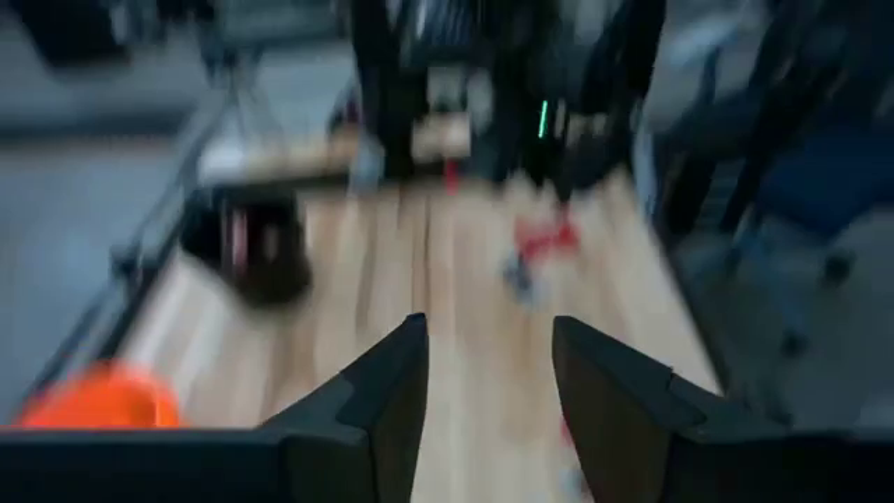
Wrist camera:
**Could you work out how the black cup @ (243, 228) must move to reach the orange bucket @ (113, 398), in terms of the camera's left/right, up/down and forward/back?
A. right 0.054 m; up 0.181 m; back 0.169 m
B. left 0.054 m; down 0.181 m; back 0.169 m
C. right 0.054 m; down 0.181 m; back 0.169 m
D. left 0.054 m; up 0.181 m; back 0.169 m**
B.

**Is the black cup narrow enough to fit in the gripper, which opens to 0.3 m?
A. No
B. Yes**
B.

